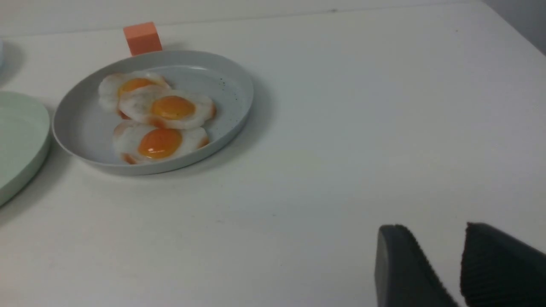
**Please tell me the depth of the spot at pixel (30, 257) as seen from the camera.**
Approx. 0.275 m

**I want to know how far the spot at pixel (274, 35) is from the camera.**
Approx. 0.503 m

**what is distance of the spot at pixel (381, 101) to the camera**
Approx. 0.394 m

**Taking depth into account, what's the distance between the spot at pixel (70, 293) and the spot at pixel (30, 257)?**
Approx. 0.048 m

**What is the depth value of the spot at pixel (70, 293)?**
Approx. 0.254 m

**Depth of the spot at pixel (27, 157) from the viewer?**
Approx. 0.341 m

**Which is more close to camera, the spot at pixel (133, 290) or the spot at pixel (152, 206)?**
The spot at pixel (133, 290)

